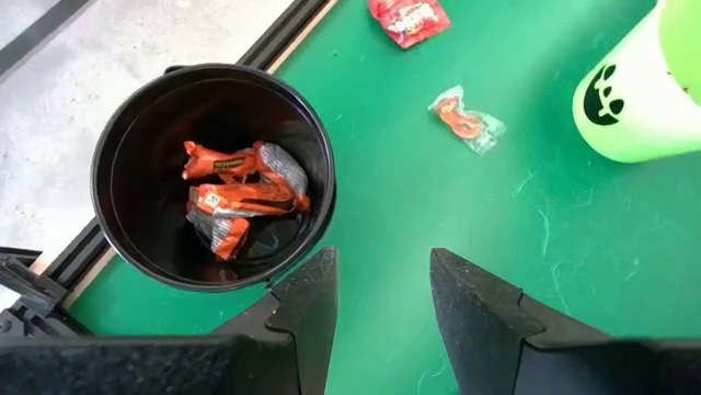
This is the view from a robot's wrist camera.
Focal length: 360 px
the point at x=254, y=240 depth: 31.8 centimetres.
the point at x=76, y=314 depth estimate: 30.0 centimetres.
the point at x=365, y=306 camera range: 32.2 centimetres.
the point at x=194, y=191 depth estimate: 26.9 centimetres.
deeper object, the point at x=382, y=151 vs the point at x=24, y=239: The point at x=24, y=239.
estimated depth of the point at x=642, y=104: 29.1 centimetres.
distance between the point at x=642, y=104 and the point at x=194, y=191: 36.9 centimetres.
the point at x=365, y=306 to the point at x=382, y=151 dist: 14.9 centimetres.
